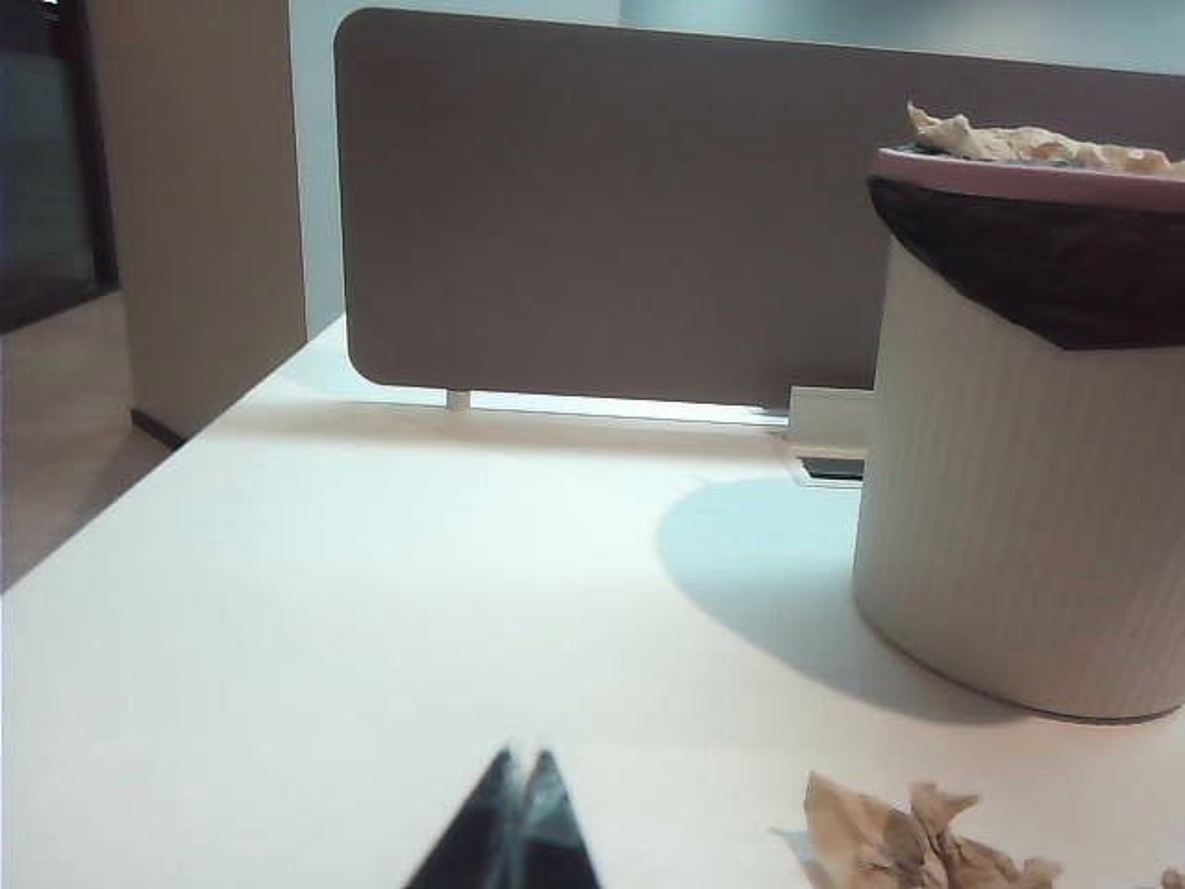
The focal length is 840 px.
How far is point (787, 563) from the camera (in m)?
0.56
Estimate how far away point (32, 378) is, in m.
3.12
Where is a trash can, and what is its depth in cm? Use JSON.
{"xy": [1022, 536], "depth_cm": 40.3}
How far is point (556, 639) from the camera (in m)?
0.46
